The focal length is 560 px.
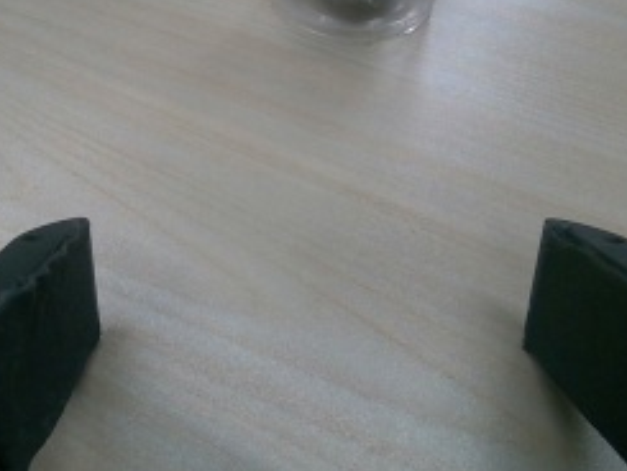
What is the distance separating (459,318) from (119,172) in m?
0.079

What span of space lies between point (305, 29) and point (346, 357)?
0.098 metres

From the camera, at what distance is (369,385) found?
10.0cm

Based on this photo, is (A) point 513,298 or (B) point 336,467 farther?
(A) point 513,298

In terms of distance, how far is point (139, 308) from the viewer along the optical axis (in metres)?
0.105

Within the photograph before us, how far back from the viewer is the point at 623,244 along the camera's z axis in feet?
0.270

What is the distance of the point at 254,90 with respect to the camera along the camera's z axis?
142 mm

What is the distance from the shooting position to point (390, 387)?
10.1 centimetres

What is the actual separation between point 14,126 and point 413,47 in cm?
10.8

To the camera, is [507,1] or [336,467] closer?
[336,467]

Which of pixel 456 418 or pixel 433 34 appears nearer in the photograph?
pixel 456 418

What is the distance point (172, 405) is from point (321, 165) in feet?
0.205

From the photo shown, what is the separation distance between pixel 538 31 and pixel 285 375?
12.7 centimetres

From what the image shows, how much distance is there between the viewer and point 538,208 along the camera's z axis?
127 mm

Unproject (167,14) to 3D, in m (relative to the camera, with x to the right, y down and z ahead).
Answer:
(-0.043, -0.066, 0.158)

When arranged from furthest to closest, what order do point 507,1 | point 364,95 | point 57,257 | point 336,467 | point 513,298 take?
point 507,1, point 364,95, point 513,298, point 336,467, point 57,257

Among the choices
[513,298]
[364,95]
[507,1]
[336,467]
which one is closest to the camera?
[336,467]

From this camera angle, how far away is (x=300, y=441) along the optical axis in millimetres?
94

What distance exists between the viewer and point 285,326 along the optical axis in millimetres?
105

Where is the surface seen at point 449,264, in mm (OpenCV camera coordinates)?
(27, 6, 116)

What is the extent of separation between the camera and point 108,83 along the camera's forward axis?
14.0cm

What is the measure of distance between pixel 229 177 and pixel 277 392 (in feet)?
0.164

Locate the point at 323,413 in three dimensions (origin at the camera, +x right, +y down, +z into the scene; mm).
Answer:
(1, 30, 97)
